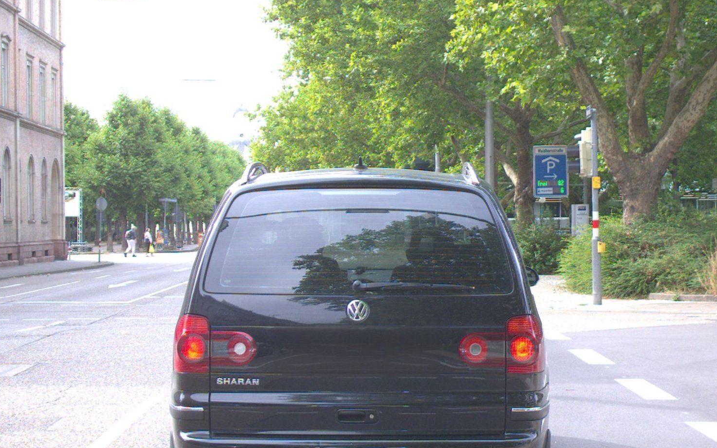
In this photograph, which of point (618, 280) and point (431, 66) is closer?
point (618, 280)

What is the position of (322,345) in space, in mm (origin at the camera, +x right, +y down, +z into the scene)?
(-151, 501, 6899)

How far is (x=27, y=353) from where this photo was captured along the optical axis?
18.3m

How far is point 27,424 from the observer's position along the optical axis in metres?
11.9

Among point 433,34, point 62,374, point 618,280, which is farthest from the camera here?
point 433,34

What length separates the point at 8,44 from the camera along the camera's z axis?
2452 inches

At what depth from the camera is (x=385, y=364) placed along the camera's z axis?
689 centimetres

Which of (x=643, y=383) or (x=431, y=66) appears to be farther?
(x=431, y=66)

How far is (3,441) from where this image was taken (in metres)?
11.0

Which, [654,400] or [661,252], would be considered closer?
[654,400]

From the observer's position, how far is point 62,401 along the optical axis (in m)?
13.4

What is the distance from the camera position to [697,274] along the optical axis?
2990cm

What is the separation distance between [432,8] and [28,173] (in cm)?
2439

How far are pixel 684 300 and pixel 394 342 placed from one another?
23.8 m

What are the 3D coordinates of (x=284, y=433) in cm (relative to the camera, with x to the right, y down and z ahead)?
(-31, 86, 685)

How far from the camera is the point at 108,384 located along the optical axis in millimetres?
14816

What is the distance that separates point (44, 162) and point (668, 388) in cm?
5920

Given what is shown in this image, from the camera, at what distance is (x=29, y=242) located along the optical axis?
65.3 meters

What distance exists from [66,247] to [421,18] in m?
33.2

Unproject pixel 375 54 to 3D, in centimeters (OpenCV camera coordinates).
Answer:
(54, -521, 5154)

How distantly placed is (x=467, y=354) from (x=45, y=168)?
66224mm

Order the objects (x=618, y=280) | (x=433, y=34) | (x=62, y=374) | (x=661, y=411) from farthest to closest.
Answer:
(x=433, y=34)
(x=618, y=280)
(x=62, y=374)
(x=661, y=411)

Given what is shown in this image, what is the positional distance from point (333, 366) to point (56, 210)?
67.2m
